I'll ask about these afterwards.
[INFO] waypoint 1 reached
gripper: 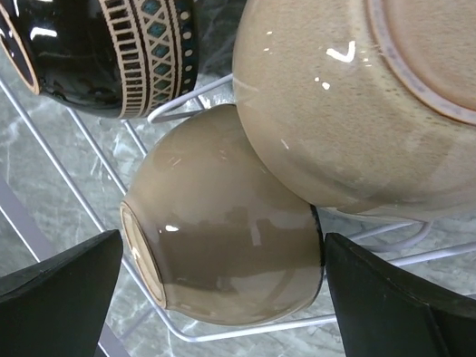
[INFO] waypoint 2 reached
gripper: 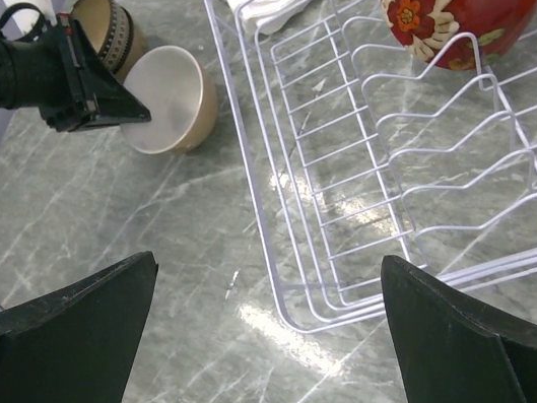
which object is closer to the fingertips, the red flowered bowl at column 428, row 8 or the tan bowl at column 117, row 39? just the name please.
the red flowered bowl
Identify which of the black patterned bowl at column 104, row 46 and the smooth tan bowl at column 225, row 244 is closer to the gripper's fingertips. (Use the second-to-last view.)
the smooth tan bowl
